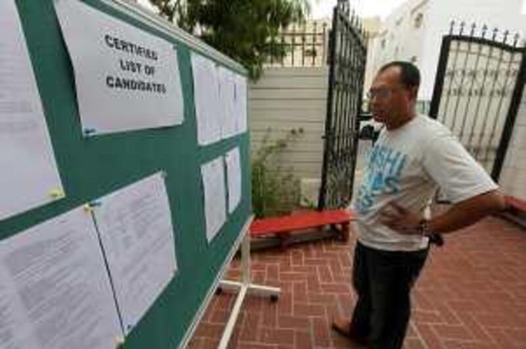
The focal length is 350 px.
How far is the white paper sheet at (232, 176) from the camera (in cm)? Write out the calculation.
Edges: (231, 149), (235, 209)
True size ~ 33.2 cm
Size in pixels = sqrt((235 - 231)**2 + (209 - 149)**2) = 60 px
Depth = focal length * true size / size in pixels = 350 * 33.2 / 60 = 193.7 cm
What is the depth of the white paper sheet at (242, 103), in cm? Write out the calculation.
Edges: (240, 74), (242, 132)
True size ~ 34.2 cm
Size in pixels = sqrt((242 - 240)**2 + (132 - 74)**2) = 58 px
Depth = focal length * true size / size in pixels = 350 * 34.2 / 58 = 206.4 cm
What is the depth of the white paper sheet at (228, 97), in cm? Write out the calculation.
Edges: (226, 68), (229, 136)
True size ~ 34.7 cm
Size in pixels = sqrt((229 - 226)**2 + (136 - 68)**2) = 68 px
Depth = focal length * true size / size in pixels = 350 * 34.7 / 68 = 178.6 cm
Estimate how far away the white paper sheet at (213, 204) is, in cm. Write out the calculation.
Edges: (210, 160), (216, 234)
True size ~ 33.3 cm
Size in pixels = sqrt((216 - 210)**2 + (234 - 160)**2) = 74 px
Depth = focal length * true size / size in pixels = 350 * 33.3 / 74 = 157.5 cm
